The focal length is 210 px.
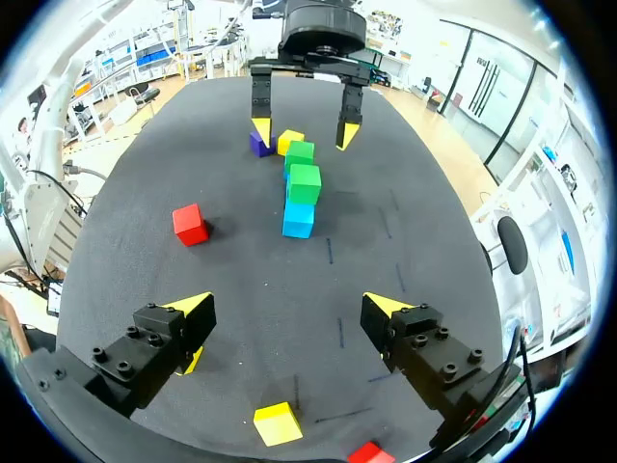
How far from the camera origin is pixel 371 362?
15.6 centimetres

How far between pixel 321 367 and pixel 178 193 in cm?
26.7

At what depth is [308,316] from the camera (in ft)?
0.589

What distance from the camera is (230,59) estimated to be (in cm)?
195.1

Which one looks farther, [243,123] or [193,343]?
[243,123]

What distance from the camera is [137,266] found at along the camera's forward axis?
0.180 metres

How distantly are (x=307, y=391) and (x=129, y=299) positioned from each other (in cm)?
20.6

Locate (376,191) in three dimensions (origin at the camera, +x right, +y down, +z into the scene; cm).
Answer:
(11.9, -4.9, 28.2)

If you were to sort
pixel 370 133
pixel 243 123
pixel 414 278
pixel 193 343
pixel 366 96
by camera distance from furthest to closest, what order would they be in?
1. pixel 366 96
2. pixel 370 133
3. pixel 243 123
4. pixel 414 278
5. pixel 193 343

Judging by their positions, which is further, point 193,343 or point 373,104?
point 373,104

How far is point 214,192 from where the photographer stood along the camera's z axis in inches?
9.80

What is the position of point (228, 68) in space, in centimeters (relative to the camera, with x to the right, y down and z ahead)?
(-90.3, -211.9, 206.2)

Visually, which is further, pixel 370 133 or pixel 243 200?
pixel 370 133

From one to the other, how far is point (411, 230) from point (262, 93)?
25.3 centimetres

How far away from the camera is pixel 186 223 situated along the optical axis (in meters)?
0.186

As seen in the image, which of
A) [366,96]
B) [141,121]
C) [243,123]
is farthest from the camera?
[141,121]

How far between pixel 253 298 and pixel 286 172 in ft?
0.499

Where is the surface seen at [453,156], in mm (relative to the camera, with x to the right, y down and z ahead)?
(2126, -916, 2018)

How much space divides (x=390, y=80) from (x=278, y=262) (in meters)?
4.825

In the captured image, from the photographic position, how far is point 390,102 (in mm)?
2658

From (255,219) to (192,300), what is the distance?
0.154 m

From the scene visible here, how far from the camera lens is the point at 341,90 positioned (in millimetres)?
526

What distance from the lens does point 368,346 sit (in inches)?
6.52
